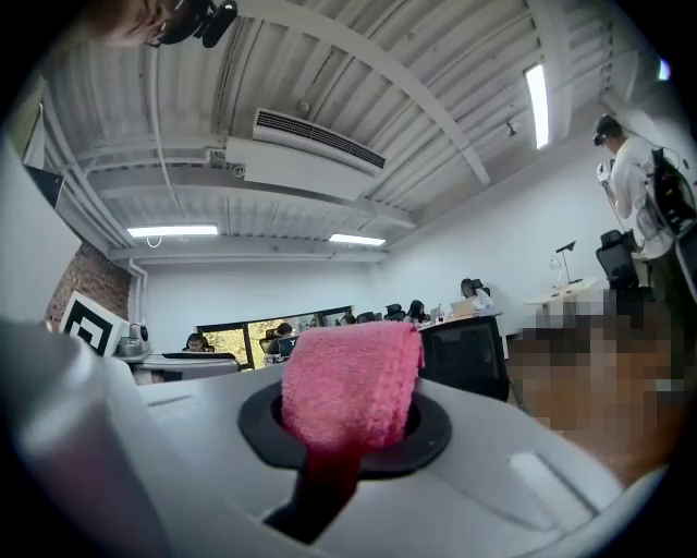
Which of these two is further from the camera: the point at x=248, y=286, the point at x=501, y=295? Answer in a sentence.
Of the point at x=248, y=286 and the point at x=501, y=295, the one farther from the camera is the point at x=248, y=286.
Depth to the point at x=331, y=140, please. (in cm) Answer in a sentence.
The point at x=331, y=140 is at a depth of 123cm.
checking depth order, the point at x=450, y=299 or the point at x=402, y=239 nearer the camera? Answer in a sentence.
When the point at x=450, y=299 and the point at x=402, y=239 are compared by distance to the camera, the closer is the point at x=450, y=299.
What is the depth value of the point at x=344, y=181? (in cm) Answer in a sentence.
The camera is separated from the point at x=344, y=181 by 173cm.
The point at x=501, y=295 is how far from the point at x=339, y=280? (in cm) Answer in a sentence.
The segment joining the point at x=339, y=280 and the point at x=501, y=295 has a length of 341cm.
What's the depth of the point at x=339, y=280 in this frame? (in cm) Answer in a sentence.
The depth at the point at x=339, y=280 is 412cm.
